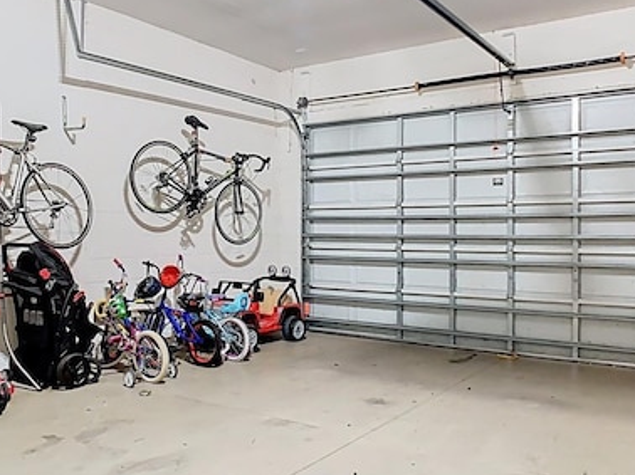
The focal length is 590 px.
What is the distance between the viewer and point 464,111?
232 inches

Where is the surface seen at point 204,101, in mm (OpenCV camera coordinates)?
(-1210, -1469, 6348)

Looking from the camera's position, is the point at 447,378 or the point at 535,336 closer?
the point at 447,378

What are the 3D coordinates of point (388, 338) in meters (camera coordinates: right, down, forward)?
(0.79, 1.10, 6.41)

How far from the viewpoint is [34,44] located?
192 inches

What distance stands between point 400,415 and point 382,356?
6.07 feet

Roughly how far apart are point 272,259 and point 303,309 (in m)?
0.87

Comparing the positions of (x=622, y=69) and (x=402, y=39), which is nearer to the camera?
(x=622, y=69)

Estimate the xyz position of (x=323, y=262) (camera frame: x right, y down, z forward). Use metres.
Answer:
(0.08, 0.29, 6.99)

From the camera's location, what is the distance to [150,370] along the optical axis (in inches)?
181

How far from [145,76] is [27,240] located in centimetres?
193

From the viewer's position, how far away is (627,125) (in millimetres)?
4985

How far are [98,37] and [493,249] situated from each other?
417cm

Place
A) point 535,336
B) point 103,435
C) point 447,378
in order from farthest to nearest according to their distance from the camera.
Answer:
point 535,336 > point 447,378 > point 103,435

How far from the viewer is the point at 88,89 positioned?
5.27 meters

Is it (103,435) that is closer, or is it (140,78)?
(103,435)

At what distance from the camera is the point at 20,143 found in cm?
479

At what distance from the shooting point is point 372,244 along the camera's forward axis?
257 inches

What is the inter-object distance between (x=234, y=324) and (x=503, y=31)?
3814 millimetres

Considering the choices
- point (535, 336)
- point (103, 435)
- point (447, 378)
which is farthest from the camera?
point (535, 336)

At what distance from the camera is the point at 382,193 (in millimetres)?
6453

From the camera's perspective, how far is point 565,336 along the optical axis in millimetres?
5328

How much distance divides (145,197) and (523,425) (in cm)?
395
